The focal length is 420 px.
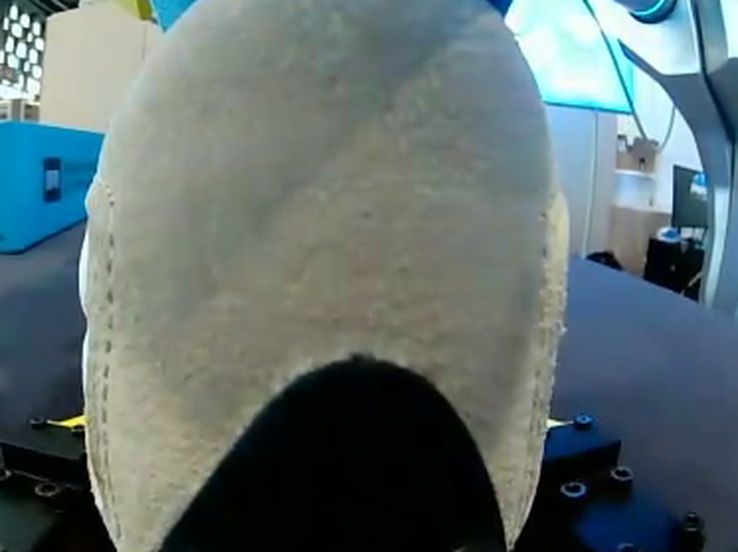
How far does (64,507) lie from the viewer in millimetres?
69

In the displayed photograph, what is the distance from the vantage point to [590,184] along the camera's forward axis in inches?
98.54

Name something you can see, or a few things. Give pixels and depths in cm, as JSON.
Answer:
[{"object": "shoe", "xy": [317, 254], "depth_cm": 5.2}]

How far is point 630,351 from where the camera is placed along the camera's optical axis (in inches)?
8.74

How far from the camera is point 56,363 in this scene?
160mm

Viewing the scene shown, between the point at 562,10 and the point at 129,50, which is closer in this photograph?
the point at 562,10

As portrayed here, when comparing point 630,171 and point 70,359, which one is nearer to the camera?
point 70,359

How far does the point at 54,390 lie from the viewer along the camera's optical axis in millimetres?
139

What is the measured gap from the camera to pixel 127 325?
5.2 centimetres

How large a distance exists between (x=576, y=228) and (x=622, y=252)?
39.2cm

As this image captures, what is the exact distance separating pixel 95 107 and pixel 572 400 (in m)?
2.663

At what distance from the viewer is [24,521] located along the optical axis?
0.058 m

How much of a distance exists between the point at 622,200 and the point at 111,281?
127.51 inches

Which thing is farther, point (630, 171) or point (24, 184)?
point (630, 171)

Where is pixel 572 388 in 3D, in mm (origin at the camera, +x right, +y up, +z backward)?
(101, -56, -185)

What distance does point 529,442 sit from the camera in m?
0.068

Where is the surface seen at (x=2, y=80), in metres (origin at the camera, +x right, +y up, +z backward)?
(-5.030, 2.680, -3.659)

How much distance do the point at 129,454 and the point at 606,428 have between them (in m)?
0.174
